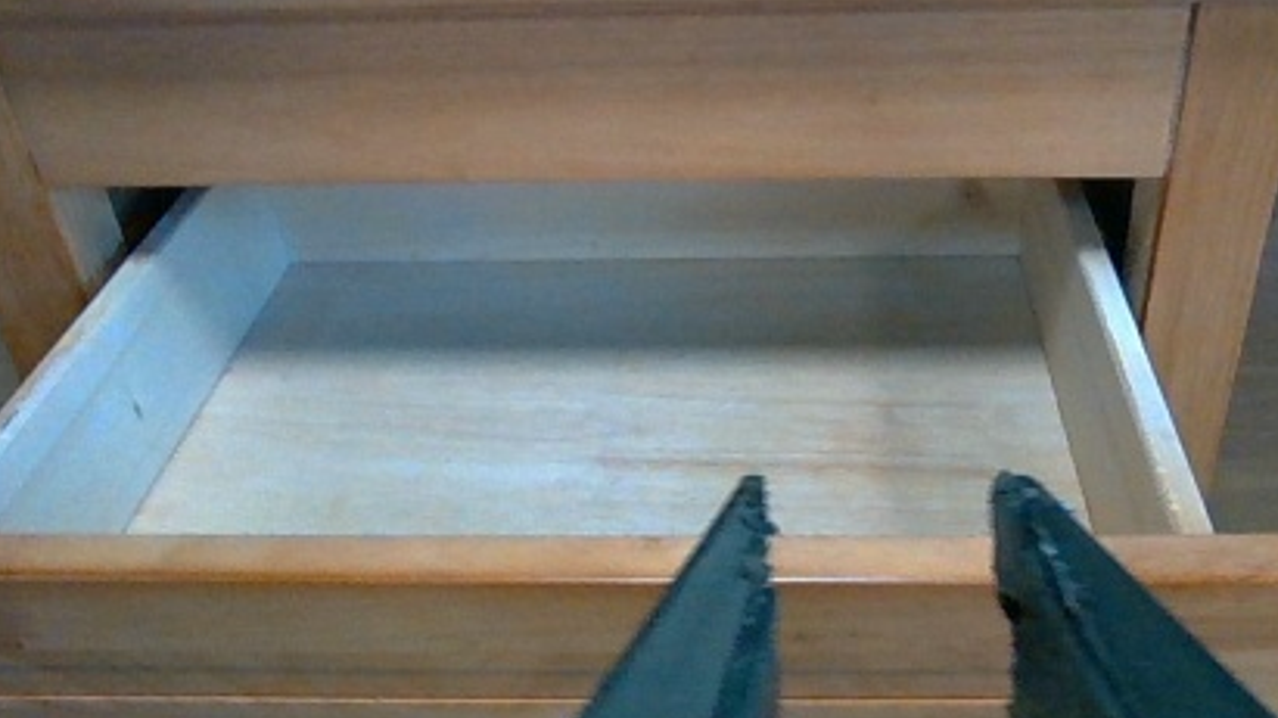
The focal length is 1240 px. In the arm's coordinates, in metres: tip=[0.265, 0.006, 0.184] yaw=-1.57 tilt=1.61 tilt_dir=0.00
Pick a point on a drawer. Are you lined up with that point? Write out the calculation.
Drawer: at (293, 564)
Where the gripper would land if lowered vertically: below the picture
Gap right in the picture ≈ -0.116 m
Gap up in the picture ≈ 0.126 m
Picture right, in the arm's axes = (cos(yaw), sin(yaw)) = (cos(-1.57), sin(-1.57)) = (0.001, -1.000)
Picture up, in the arm's axes = (-sin(yaw), cos(yaw)) = (1.000, 0.001)
Move = gap right × picture right + gap up × picture up = -0.116 × (0.001, -1.000) + 0.126 × (1.000, 0.001) = (0.126, 0.116) m
Goal = tip + move = (0.265, 0.006) + (0.126, 0.116) = (0.391, 0.122) m
Length of the move = √(0.126² + 0.116²) = 0.171 m
Lined up (within 0.02 m)? 0.171 ≥ 0.02, so no
